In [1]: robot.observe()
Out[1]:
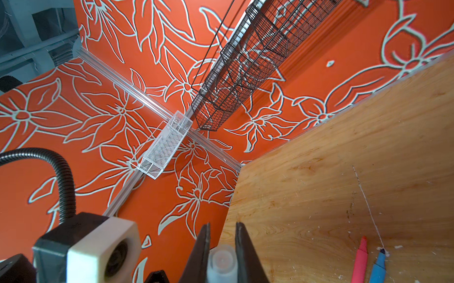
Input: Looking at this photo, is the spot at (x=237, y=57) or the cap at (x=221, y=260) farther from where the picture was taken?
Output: the spot at (x=237, y=57)
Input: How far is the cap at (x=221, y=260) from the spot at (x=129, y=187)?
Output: about 0.681 metres
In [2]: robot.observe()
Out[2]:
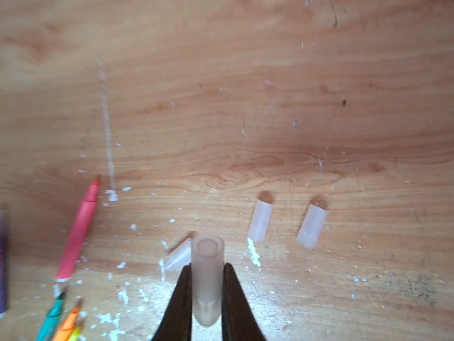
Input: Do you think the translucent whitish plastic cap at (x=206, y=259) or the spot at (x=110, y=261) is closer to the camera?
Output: the translucent whitish plastic cap at (x=206, y=259)
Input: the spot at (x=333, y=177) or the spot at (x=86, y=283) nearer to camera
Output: the spot at (x=333, y=177)
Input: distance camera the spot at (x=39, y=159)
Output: about 0.241 metres
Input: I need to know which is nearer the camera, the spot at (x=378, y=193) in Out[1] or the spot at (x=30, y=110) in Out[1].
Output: the spot at (x=378, y=193) in Out[1]
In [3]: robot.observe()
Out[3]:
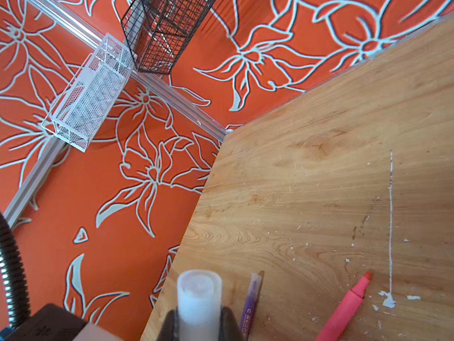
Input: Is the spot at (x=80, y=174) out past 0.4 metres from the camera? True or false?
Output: true
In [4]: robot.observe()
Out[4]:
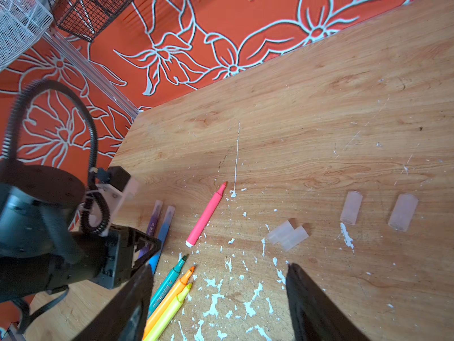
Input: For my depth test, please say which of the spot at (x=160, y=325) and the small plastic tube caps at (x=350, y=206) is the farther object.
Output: the spot at (x=160, y=325)
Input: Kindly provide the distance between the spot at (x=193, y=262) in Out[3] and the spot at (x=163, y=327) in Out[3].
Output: about 0.556 metres
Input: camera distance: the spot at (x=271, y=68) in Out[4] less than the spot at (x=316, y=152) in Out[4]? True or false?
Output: false
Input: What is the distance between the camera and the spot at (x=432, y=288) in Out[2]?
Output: about 0.180 metres
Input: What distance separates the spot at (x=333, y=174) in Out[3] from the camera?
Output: about 0.398 metres
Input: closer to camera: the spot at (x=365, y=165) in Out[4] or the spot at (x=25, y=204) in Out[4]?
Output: the spot at (x=25, y=204) in Out[4]
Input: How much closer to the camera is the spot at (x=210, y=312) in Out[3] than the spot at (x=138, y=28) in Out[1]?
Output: 0.498 metres
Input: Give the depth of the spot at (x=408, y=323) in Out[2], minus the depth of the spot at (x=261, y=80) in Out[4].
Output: -0.297 metres
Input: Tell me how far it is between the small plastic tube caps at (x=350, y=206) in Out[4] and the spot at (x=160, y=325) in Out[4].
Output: about 0.303 metres
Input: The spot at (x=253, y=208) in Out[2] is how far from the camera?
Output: about 0.201 metres
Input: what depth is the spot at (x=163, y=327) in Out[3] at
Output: about 0.078 metres
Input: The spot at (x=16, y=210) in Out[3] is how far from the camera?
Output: about 0.549 metres
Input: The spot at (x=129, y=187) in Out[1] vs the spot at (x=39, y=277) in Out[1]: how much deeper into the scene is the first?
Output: about 0.542 metres
